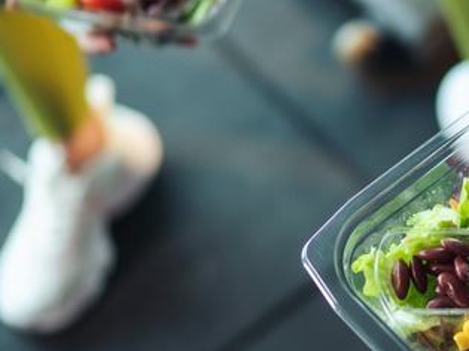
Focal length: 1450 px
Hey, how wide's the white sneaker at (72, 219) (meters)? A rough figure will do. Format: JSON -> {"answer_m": 0.11}
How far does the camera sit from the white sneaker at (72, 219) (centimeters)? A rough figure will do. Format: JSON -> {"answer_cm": 123}
